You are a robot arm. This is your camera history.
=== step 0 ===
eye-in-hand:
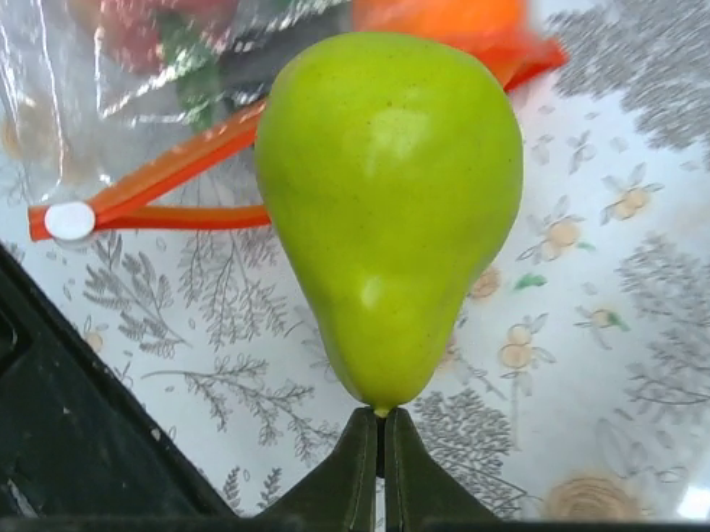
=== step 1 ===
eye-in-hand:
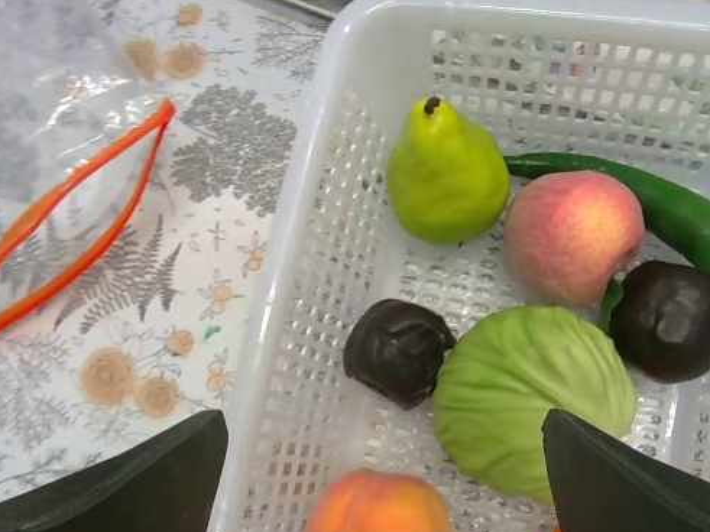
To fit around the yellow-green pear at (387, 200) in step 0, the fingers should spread 6.7 cm.
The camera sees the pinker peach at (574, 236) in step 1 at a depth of 28.0 cm.
